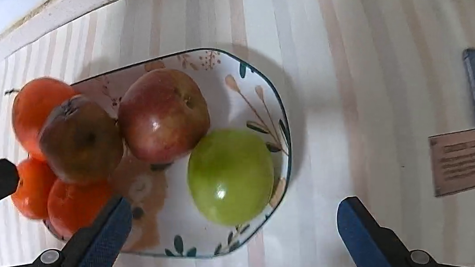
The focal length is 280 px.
the red apple width across: 6 cm
the oval white patterned plate compared to the red apple, nearer: The red apple
the small brown printed card depth (from camera): 17 cm
viewer distance to the brown round fruit at (80, 139): 16 cm
